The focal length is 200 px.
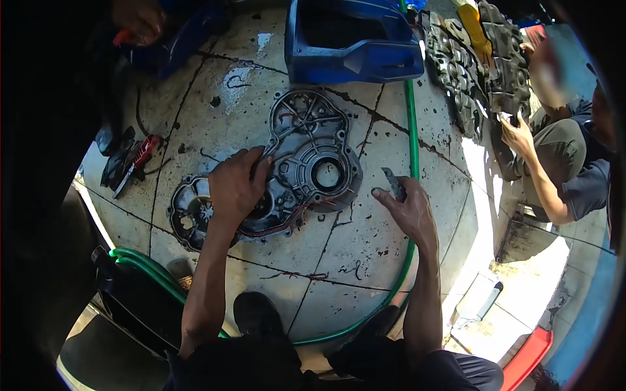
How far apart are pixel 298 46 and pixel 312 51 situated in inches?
1.03

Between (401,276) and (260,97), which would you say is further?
(401,276)

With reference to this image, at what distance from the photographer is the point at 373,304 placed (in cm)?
50.1

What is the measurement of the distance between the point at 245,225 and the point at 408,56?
0.468 metres

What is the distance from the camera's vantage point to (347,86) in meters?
0.375

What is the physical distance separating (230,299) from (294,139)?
0.383 metres

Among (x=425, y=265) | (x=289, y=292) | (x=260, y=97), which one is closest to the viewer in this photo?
(x=425, y=265)

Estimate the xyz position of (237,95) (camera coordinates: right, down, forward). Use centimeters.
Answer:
(-15.8, -21.4, 33.3)

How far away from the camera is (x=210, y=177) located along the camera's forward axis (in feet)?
0.969

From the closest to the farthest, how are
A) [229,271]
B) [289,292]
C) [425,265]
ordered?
[425,265], [229,271], [289,292]

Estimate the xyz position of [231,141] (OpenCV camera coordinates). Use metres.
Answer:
(-0.164, -0.121, 0.350)

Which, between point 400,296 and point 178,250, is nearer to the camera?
point 178,250

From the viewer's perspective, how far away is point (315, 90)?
342 millimetres

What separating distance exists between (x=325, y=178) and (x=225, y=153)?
0.673ft

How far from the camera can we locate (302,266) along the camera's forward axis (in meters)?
0.432

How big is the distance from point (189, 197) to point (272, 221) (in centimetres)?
16.8

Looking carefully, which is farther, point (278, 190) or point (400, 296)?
point (400, 296)

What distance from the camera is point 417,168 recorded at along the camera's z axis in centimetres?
42.8

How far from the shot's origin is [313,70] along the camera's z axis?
0.287 meters

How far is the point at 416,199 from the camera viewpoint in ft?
1.040

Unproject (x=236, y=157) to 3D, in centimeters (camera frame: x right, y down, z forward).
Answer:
(-13.0, -7.4, 29.9)

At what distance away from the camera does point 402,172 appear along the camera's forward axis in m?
0.440

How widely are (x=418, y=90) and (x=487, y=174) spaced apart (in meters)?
0.401
